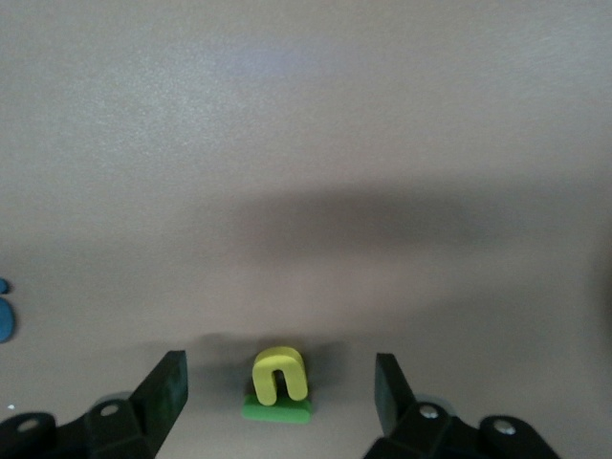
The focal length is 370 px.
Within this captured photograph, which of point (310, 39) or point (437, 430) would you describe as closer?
point (437, 430)

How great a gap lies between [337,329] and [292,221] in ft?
0.176

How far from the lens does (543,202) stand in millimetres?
158

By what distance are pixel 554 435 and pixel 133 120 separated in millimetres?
242

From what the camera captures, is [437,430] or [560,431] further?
[560,431]

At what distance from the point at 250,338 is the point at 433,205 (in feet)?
0.331

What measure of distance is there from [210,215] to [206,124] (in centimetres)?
3.8

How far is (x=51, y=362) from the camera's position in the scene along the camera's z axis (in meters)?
0.171

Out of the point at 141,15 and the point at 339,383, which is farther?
the point at 339,383

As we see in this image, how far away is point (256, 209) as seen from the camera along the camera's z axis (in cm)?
15.9

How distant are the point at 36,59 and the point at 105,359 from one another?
0.131m

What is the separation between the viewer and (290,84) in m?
0.149

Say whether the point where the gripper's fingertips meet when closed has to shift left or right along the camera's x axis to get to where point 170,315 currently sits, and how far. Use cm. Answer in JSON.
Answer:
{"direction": "left", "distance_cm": 5.1}

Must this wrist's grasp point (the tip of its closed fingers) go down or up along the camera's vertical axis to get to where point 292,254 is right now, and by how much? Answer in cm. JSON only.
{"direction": "up", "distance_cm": 4.9}

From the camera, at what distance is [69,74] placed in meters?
0.148

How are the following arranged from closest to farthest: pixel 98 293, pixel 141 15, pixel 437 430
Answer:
pixel 437 430 → pixel 141 15 → pixel 98 293

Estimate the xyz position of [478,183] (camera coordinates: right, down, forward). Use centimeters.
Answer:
(7.2, -2.0, 15.6)

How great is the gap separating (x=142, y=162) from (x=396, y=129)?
0.351 ft

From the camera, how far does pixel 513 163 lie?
0.155 metres

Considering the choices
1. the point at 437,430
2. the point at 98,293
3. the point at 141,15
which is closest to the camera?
the point at 437,430

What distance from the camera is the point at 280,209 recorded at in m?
0.159

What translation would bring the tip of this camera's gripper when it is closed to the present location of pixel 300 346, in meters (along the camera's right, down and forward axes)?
(0.007, -0.007, 0.006)

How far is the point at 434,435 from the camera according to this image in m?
0.097

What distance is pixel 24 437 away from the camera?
94mm

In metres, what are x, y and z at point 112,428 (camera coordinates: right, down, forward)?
(-0.053, 0.053, 0.098)

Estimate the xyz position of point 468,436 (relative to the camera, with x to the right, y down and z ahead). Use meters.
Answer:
(0.045, 0.058, 0.104)

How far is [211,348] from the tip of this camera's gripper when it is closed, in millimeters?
35
